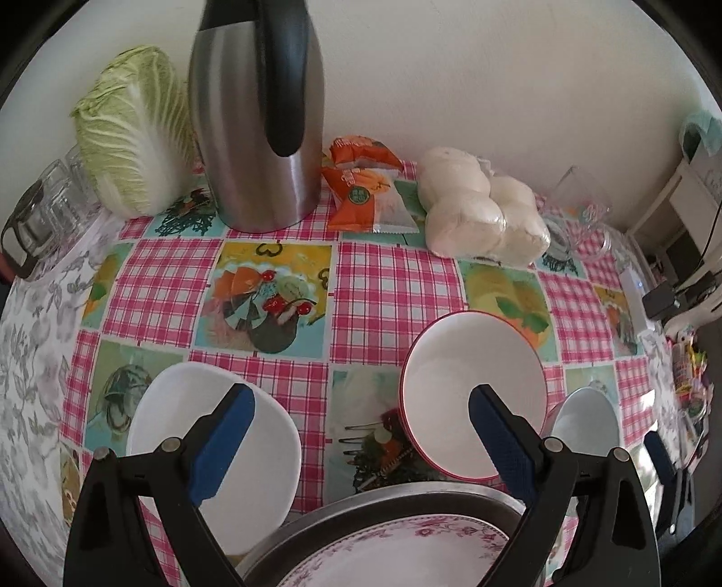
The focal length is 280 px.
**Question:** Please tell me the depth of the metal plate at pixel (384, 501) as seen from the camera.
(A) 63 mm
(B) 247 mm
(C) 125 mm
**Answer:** (C)

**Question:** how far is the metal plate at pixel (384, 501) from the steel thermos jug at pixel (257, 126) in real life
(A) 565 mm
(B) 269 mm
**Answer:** (B)

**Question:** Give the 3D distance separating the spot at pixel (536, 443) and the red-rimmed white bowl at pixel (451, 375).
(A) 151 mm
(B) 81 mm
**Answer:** (A)

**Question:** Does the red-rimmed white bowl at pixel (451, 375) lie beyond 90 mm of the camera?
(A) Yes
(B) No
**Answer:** (A)

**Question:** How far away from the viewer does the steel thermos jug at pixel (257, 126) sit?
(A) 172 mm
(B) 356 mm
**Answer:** (A)

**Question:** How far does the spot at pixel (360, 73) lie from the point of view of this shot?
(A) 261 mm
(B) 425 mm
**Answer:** (A)

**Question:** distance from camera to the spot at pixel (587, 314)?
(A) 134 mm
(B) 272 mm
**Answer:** (B)

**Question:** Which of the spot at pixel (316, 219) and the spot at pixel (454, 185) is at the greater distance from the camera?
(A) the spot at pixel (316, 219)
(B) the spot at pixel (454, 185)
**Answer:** (A)

